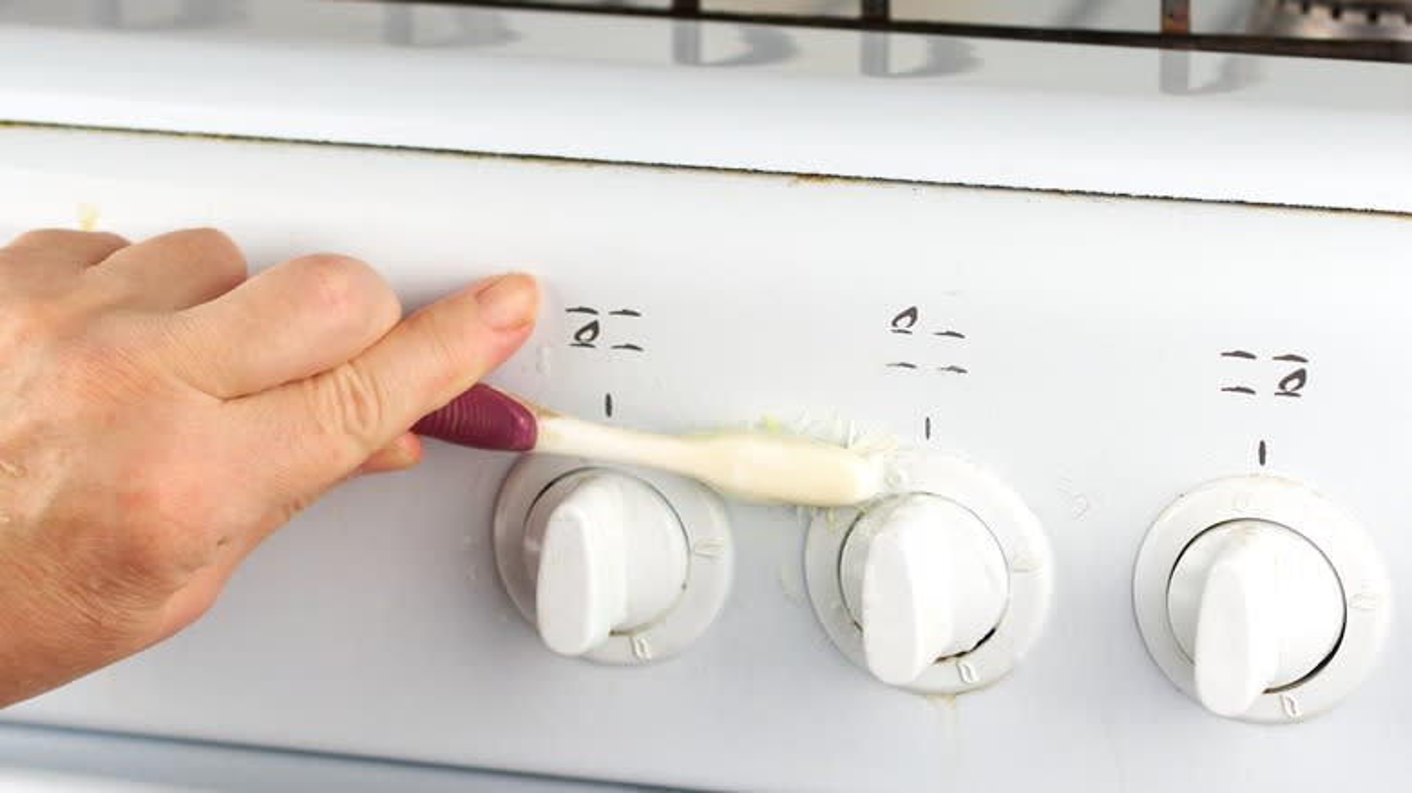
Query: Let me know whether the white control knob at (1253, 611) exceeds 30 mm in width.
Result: Yes.
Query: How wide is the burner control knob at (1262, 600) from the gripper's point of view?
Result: 62 mm.
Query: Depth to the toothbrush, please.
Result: 672 mm.
